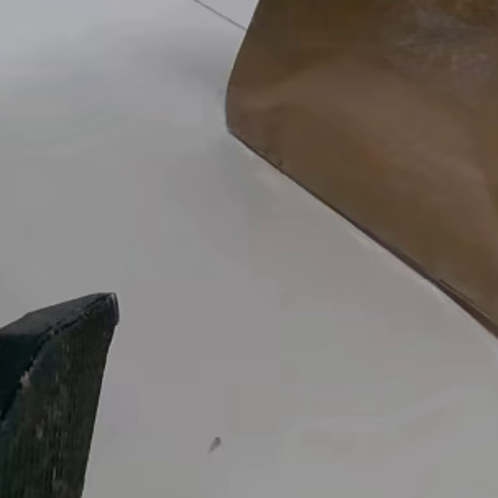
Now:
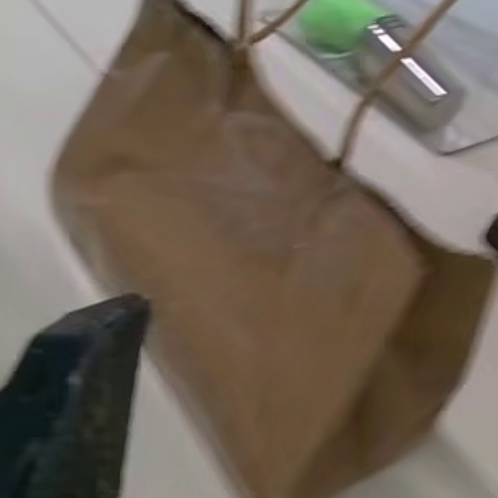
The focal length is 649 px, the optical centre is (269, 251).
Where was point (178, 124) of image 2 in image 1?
[353, 4]
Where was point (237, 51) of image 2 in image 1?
out of view
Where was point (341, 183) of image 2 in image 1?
out of view
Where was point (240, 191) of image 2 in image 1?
[434, 44]
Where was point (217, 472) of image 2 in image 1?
[453, 310]
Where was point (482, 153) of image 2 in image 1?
out of view
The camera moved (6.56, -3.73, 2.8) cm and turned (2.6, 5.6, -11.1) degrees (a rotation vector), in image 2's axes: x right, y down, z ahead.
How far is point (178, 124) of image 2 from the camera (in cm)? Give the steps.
Match in image 1: (353, 4)
Lens distortion: small
Corrected for the turn = (353, 4) rotated by (-2.6, -5.6, 11.1) degrees = (331, 54)
Shift in x = 331 - 178 = 153 px
Pixels from centre = 331 - 269 = 62 px
Depth = (focal length * move right - pixels from centre * move ahead) / shift = (649 * 6.56 - 62 * 2.8) / 153 = (4257.44 - 173.6) / 153 = 4083.84 / 153 = 26.7 cm
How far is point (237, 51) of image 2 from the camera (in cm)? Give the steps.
Match in image 1: out of view, so can't triangulate
Depth ~ 24.7 cm
